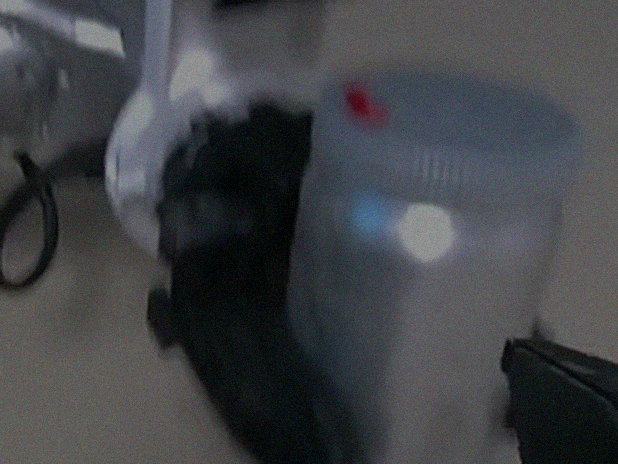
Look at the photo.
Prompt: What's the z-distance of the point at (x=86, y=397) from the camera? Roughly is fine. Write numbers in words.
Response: thirty-two centimetres

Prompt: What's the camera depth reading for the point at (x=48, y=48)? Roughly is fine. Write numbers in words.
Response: twenty-six centimetres

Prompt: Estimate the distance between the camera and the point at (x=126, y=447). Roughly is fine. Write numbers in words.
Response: thirty-one centimetres

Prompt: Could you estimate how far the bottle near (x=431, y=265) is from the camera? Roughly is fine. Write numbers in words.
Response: seventeen centimetres

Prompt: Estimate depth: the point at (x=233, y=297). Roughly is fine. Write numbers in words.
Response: twenty centimetres

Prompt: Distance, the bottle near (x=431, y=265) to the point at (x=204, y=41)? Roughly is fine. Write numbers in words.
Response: ten centimetres

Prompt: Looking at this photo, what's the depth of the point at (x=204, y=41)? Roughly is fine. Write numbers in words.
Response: twenty-three centimetres

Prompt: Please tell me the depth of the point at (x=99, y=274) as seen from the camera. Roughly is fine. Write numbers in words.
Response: thirty-nine centimetres

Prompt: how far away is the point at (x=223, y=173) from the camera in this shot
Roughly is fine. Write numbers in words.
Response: twenty-two centimetres

